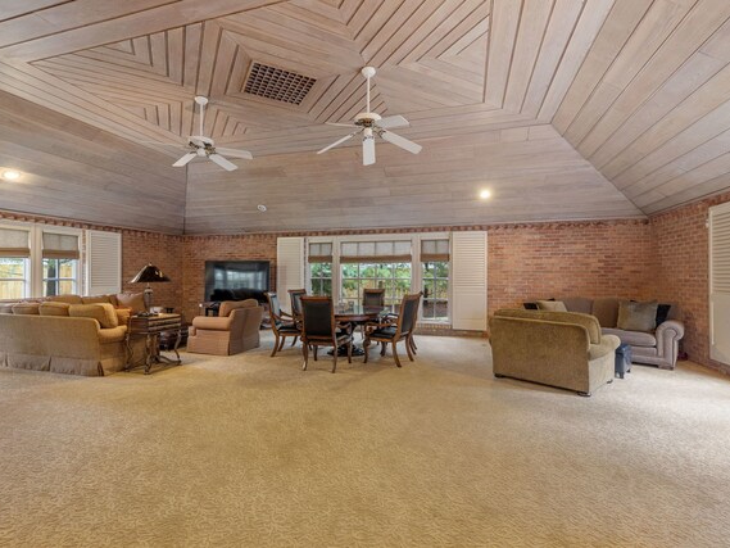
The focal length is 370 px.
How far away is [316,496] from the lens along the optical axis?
2.13 m

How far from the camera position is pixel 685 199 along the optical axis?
5.15 m

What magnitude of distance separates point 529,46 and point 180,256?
8.83 meters

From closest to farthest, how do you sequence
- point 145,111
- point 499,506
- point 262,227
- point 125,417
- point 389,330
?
point 499,506
point 125,417
point 145,111
point 389,330
point 262,227

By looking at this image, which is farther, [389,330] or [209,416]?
[389,330]

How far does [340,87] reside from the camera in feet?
12.5

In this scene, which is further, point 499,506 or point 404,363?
point 404,363

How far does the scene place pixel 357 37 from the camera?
9.89ft

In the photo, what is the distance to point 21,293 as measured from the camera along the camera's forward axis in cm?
644

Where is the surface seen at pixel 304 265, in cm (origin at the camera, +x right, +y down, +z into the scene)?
(-139, -21, 856)

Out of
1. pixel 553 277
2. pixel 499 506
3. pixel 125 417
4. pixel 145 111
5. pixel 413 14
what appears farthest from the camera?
pixel 553 277

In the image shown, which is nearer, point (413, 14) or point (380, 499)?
point (380, 499)

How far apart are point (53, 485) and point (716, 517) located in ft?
12.3

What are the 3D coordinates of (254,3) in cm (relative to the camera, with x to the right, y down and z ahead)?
(-78, -192, 263)

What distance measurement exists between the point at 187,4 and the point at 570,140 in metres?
4.45

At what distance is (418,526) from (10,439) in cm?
313

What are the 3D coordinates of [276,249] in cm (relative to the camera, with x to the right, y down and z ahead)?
(-210, -58, 878)

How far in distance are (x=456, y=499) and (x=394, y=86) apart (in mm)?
3592

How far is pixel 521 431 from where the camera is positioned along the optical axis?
117 inches

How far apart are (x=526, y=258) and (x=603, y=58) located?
451cm

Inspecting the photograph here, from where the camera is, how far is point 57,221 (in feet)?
22.4

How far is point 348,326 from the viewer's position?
18.5 ft

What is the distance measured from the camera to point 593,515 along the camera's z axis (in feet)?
6.41
